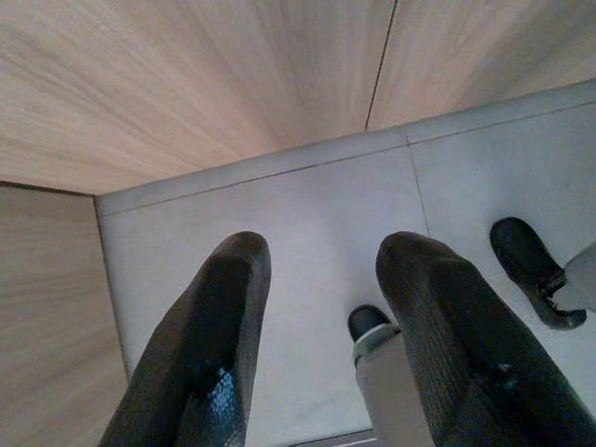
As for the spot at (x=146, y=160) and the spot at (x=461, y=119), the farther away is the spot at (x=461, y=119).
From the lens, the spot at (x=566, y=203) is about 0.591 metres away.
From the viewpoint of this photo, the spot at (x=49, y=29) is 0.190 metres away.
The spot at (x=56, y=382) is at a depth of 0.472 metres.
